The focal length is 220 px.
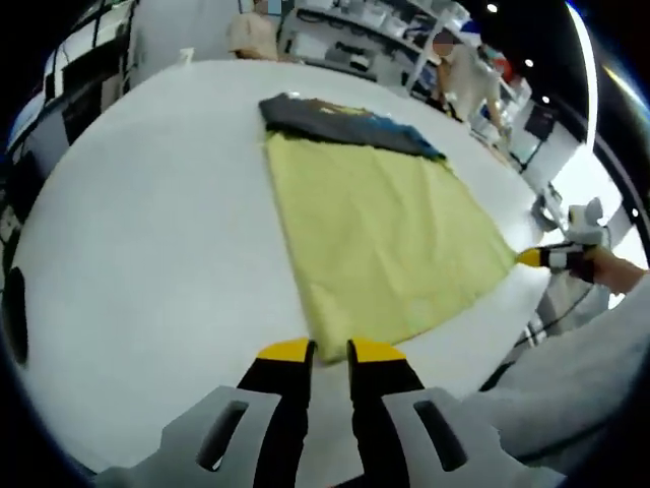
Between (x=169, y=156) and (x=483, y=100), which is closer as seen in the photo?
(x=169, y=156)

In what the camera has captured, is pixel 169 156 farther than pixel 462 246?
No

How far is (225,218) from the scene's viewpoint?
0.535 ft

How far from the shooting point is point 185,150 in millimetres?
196

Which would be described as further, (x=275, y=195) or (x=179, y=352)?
(x=275, y=195)

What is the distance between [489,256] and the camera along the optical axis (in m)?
0.254

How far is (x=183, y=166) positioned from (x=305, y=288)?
184mm

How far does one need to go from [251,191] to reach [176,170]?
3.71 inches

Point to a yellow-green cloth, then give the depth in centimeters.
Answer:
(376, 224), 20.9 centimeters

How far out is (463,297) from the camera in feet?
0.629

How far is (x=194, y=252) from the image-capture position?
0.137m

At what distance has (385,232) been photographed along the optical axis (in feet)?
0.678

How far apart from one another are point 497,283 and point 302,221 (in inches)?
10.54

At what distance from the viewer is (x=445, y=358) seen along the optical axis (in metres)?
0.146

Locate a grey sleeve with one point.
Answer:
[569,376]

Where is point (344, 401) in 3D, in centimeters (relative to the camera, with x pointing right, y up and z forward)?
(0.9, -9.9, 11.0)

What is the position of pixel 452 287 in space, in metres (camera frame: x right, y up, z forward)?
(0.126, -0.044, 0.194)

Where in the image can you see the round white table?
(152, 224)

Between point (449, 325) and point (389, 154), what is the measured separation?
0.272 metres

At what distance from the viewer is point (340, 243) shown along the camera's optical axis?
0.595 feet
